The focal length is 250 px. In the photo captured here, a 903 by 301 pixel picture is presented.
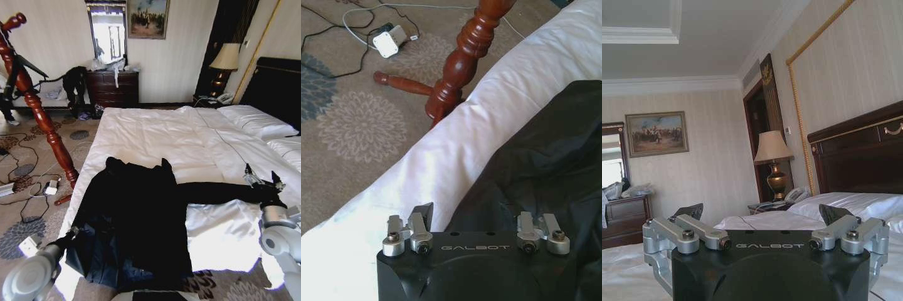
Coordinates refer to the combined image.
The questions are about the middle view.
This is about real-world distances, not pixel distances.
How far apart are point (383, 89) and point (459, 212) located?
977 mm

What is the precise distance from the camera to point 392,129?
1.024m

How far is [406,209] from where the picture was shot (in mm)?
243

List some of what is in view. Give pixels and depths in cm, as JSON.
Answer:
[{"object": "white sheet", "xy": [441, 169], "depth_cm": 27.6}, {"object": "white adapter", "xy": [387, 43], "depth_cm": 115.4}, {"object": "clothes", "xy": [567, 163], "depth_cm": 30.3}]

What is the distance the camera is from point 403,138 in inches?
40.33

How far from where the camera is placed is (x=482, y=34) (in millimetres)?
707

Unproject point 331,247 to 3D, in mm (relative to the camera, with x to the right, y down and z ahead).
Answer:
(-108, 87, 220)

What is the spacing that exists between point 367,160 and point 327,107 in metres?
0.274

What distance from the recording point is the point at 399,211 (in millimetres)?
241

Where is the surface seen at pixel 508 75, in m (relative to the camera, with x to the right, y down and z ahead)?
(0.098, -0.130, 0.425)

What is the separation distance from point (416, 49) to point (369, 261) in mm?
1289

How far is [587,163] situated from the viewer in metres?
0.314

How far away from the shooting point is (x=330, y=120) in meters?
0.940

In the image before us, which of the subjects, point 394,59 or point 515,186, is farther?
point 394,59

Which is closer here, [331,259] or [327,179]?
[331,259]

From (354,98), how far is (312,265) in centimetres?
91.3

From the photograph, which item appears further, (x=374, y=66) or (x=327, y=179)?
(x=374, y=66)

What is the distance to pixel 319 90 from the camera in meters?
0.986
